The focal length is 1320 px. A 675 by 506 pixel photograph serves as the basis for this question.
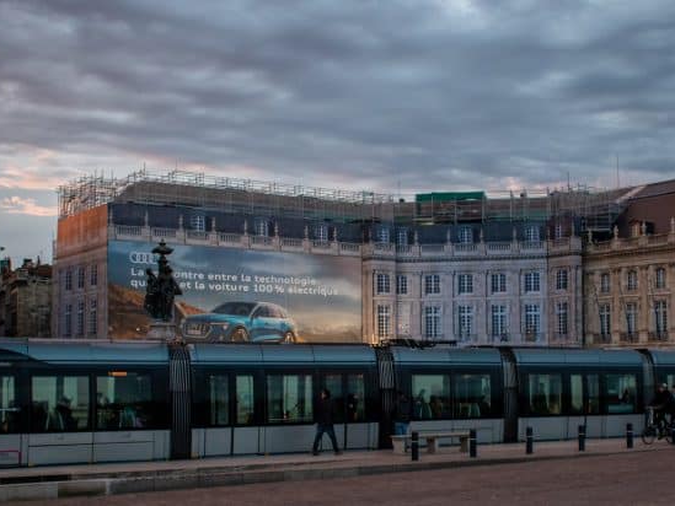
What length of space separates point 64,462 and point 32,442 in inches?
34.4

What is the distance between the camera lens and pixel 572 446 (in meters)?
35.2

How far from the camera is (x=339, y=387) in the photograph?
33580 millimetres

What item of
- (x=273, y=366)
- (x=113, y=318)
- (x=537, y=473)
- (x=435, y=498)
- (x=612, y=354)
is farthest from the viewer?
(x=113, y=318)

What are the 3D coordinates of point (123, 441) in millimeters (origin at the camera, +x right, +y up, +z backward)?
(-4849, -4282, -30089)

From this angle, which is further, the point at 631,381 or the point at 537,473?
the point at 631,381

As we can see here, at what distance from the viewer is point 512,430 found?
37.0m

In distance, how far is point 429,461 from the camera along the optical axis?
30.3 m

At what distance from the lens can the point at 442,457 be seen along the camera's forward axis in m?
31.6

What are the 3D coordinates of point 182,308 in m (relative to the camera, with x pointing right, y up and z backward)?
(-9.35, -3.38, -80.05)

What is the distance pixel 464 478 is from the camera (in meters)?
26.6

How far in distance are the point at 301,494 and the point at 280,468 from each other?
433cm

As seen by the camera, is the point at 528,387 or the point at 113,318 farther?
the point at 113,318

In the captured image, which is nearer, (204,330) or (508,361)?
(508,361)

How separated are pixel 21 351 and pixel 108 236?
51.2 meters

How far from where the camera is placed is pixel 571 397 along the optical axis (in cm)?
3826

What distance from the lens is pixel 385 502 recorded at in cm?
2186

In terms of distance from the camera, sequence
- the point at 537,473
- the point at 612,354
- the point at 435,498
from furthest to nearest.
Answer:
the point at 612,354 → the point at 537,473 → the point at 435,498

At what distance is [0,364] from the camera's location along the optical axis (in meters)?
28.4

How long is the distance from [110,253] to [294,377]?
4824 cm

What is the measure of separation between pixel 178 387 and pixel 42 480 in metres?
6.21

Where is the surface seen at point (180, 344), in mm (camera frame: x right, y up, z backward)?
(-3788, -2208, -31913)

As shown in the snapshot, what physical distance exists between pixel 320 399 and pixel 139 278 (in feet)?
158
